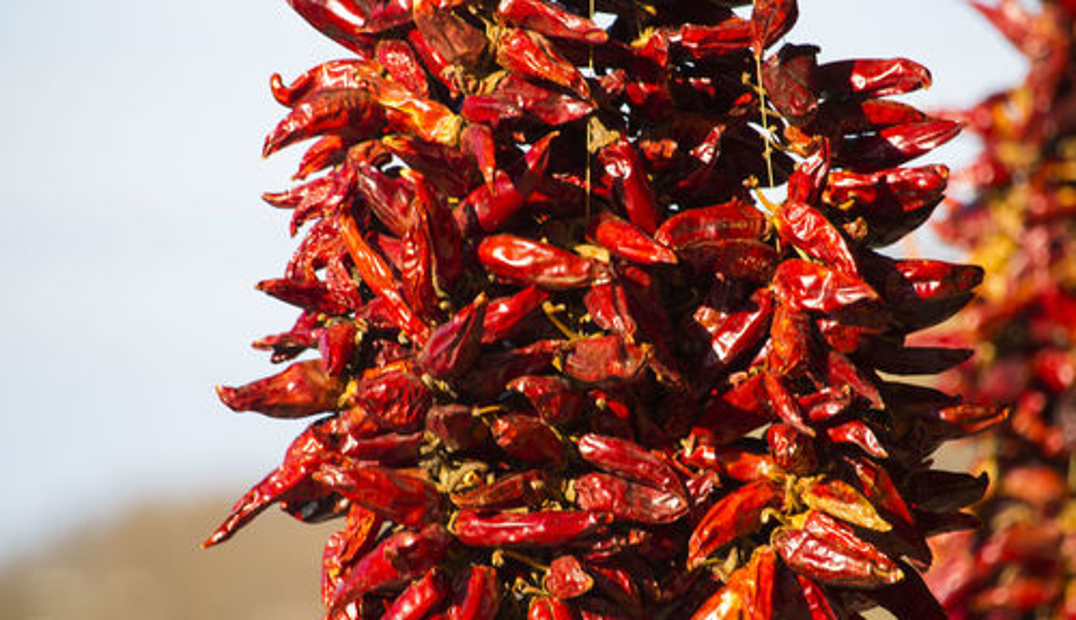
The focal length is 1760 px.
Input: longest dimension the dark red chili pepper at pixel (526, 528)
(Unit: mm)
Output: 70
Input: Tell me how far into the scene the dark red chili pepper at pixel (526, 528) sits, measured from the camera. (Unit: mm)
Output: 782
